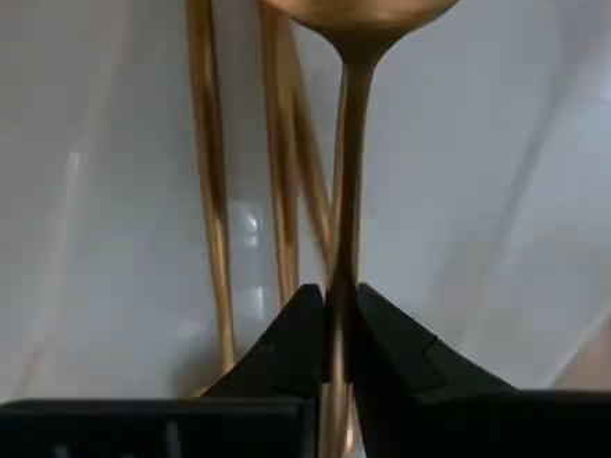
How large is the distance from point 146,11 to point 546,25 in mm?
115

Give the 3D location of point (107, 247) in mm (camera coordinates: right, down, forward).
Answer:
(-61, 6, 136)

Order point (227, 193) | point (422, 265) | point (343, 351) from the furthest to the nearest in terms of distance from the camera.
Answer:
point (422, 265) → point (227, 193) → point (343, 351)

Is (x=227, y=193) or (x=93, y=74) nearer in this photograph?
(x=93, y=74)

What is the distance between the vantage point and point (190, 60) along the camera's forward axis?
11.7 centimetres

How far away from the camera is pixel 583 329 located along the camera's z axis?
0.203 m

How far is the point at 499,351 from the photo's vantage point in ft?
0.645

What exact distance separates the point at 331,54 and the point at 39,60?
0.247ft

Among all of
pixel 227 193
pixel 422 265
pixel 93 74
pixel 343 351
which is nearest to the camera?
pixel 343 351

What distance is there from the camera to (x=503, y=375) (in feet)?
0.671

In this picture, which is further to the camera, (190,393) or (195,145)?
(190,393)

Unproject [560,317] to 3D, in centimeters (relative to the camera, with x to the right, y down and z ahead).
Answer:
(10.9, 3.8, 19.6)

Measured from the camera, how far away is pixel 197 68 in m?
0.117

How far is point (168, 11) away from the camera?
112mm

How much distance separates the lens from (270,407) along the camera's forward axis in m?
0.035

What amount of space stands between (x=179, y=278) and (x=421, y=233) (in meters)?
0.084

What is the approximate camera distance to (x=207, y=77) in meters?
0.119

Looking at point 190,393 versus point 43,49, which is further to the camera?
point 190,393

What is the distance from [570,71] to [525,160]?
30 mm

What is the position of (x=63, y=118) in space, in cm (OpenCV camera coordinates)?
(-6.5, -2.9, 11.7)

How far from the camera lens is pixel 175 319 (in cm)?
15.2

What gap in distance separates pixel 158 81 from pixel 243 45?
0.080 feet

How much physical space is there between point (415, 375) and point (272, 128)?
8.4cm
